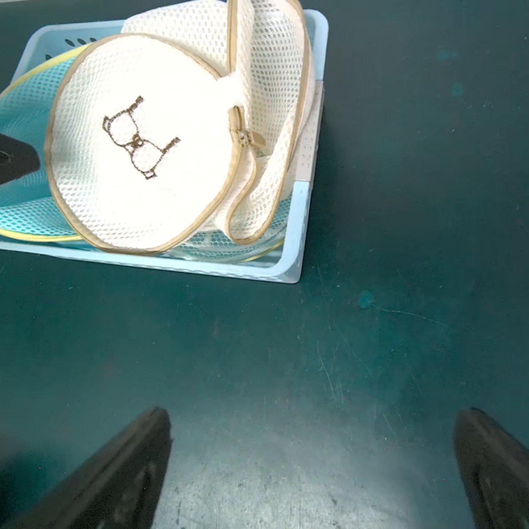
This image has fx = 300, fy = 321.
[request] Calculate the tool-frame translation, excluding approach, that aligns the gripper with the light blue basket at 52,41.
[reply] 10.1 in to the left, 5.3 in up
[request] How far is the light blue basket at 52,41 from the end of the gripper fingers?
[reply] 16.0 in
